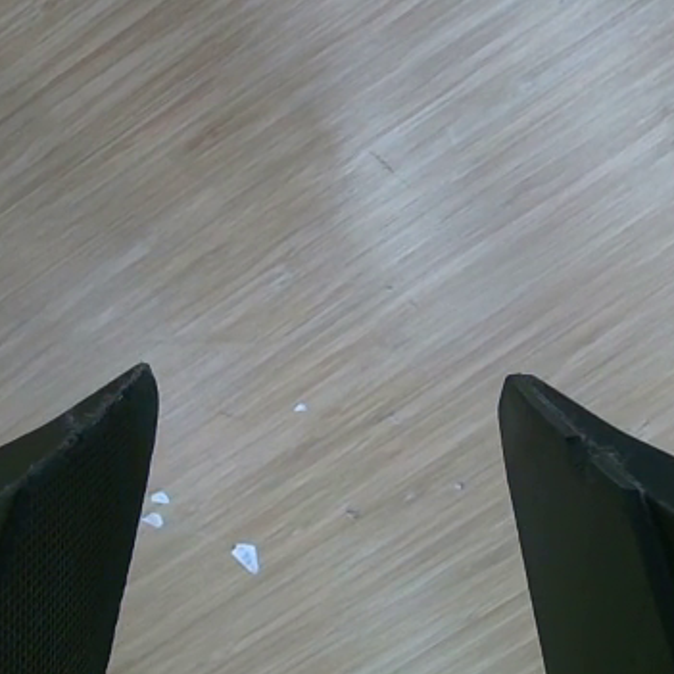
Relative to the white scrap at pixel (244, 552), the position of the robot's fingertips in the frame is higher.
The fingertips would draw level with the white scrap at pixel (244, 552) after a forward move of 3 centimetres.
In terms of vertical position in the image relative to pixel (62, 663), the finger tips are further up.
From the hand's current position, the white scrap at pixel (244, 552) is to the left.
